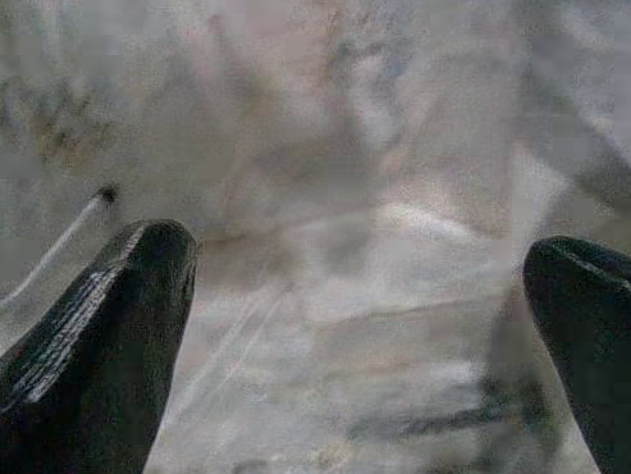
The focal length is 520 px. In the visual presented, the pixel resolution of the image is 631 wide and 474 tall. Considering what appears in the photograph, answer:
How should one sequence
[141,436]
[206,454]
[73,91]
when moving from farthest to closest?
[73,91] > [206,454] > [141,436]

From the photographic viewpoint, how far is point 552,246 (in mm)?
92

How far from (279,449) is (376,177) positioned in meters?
0.410

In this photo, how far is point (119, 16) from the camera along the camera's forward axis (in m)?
0.920

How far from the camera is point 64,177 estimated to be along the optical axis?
34.44 inches

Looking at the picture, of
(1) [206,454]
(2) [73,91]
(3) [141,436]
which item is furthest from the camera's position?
(2) [73,91]

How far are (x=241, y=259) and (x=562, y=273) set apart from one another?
0.721 meters

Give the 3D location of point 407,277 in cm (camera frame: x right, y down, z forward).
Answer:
(13.2, 5.7, 73.8)

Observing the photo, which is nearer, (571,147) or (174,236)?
(174,236)

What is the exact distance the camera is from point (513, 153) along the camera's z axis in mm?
763

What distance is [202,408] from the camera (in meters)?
0.750

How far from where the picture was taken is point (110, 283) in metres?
0.072

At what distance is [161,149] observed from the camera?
2.809 feet

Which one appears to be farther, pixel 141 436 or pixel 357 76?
pixel 357 76

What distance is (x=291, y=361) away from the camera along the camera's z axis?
74.2cm

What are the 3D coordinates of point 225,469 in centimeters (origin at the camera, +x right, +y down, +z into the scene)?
(-12.3, 32.0, 72.7)

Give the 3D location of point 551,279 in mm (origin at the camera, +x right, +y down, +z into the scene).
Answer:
(43, 8, 92)

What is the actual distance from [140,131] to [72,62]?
0.648ft

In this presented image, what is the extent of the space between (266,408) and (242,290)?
17.1 centimetres

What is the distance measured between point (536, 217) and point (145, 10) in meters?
0.747

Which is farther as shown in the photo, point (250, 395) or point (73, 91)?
point (73, 91)

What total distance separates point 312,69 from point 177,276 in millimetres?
798

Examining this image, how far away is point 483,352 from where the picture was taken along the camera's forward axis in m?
0.700
